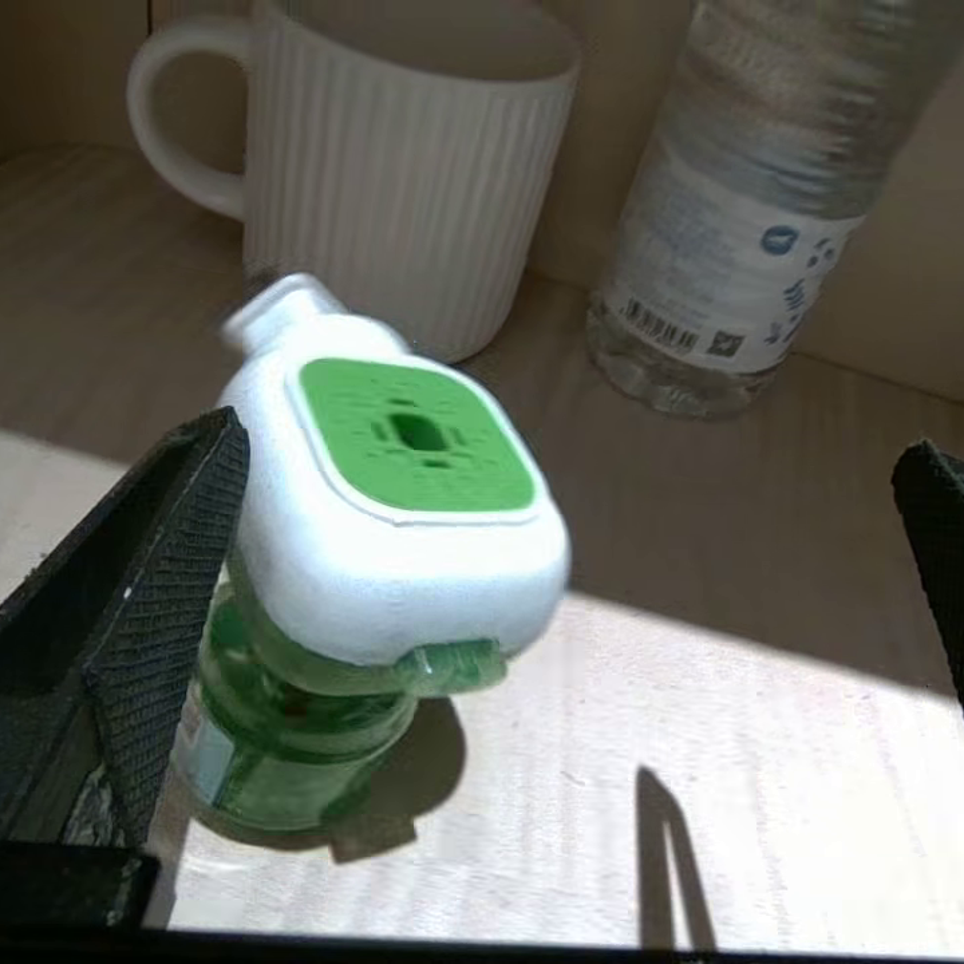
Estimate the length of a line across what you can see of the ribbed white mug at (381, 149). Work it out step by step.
Actual span ≈ 13.3 cm
Endpoints: (129, 77), (542, 196)
Span in pixels = √((542 − 129)² + (196 − 77)²) = 430 px
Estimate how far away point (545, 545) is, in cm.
13.0
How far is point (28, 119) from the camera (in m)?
0.33
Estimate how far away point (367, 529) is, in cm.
12.0
